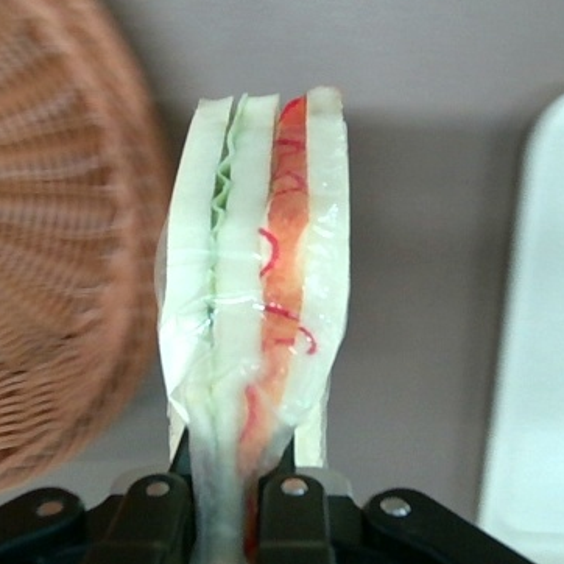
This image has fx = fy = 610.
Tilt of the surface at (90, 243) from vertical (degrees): 81 deg
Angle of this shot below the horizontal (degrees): 67 deg
